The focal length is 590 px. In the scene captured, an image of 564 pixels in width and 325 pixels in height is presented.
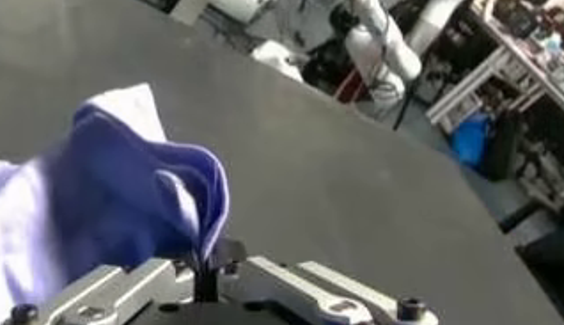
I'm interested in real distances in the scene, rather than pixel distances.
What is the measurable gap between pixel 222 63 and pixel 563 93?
3.699m

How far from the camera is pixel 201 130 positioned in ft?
1.666

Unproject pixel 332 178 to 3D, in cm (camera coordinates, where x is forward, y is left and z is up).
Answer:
(62.3, -4.9, -1.5)

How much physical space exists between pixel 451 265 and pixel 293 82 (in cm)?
26.9

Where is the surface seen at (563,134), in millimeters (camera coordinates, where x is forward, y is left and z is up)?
(4703, -2028, 227)

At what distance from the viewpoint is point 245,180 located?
50.2 cm

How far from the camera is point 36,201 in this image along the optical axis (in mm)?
277

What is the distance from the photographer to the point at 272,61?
2328 millimetres

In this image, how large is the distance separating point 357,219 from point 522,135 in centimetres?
417.2

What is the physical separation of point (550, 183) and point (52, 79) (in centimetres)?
497.8

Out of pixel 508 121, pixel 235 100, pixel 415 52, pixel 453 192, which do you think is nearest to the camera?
pixel 235 100

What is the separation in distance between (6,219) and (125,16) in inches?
12.64

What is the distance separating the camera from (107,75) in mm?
458

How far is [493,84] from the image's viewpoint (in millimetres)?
4357

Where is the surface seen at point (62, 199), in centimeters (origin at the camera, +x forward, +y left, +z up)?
(27.9, 10.9, -1.9)

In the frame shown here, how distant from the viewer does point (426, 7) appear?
202.9cm

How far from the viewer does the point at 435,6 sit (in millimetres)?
2000

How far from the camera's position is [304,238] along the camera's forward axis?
0.508m

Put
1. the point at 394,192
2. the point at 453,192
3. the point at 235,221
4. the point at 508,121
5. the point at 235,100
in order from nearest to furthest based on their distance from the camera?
the point at 235,221
the point at 235,100
the point at 394,192
the point at 453,192
the point at 508,121

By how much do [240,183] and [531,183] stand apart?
484.9 cm

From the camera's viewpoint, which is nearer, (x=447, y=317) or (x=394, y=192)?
(x=447, y=317)

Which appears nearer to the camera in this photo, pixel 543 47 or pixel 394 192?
pixel 394 192

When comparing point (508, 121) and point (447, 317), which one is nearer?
point (447, 317)
